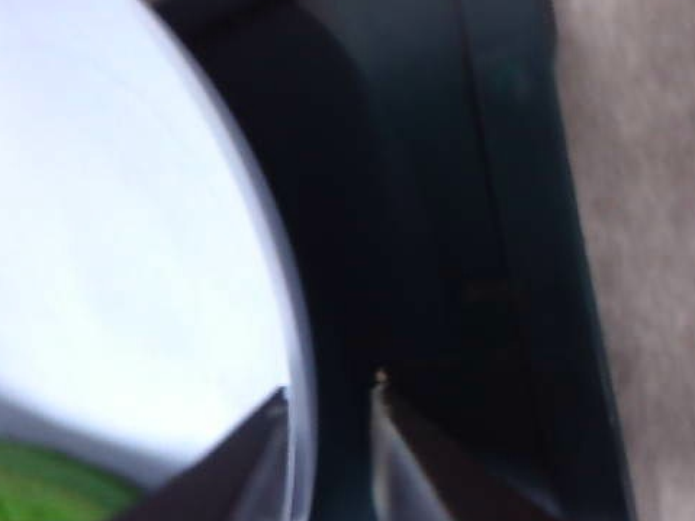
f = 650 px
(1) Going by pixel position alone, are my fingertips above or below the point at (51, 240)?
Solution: below
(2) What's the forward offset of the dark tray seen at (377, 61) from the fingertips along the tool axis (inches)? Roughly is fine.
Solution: 1 in
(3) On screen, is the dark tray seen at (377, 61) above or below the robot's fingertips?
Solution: above
